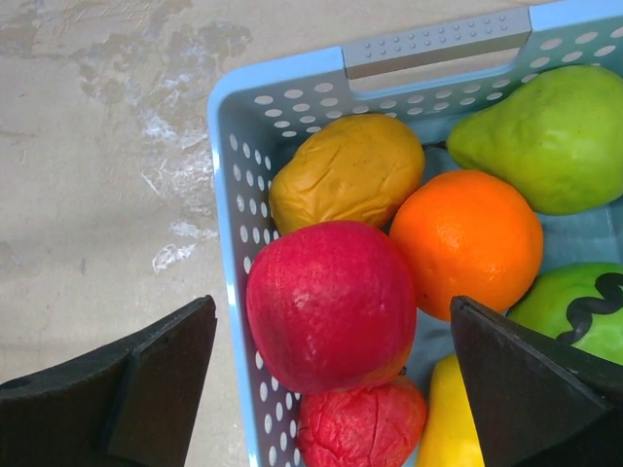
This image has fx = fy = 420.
the spot at (608,284) vs the spot at (54,428) nearer: the spot at (54,428)
estimated depth of the spot at (91,399): 7.6 cm
the spot at (35,67) behind the spot at (377,182) (depth): 10.8 cm
the spot at (339,161) distance from lens: 20.9 cm
